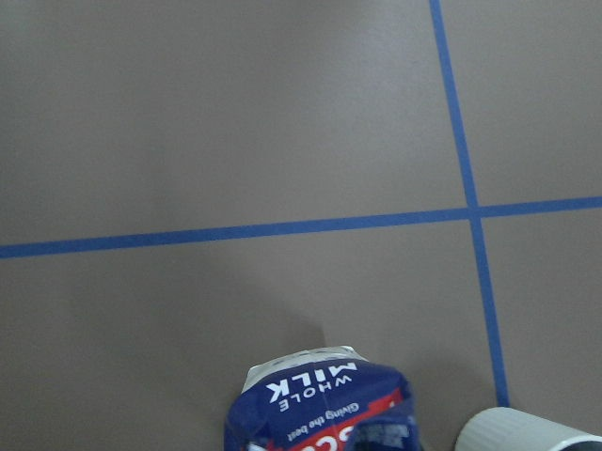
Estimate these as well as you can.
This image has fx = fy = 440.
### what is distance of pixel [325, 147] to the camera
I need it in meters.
0.360 m

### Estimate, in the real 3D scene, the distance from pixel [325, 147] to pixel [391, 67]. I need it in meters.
0.095 m

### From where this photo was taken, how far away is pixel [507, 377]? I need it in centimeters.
34.1 cm

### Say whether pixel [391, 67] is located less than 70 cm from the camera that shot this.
Yes

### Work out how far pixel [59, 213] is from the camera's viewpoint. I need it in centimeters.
33.0 cm

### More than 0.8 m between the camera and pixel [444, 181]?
No

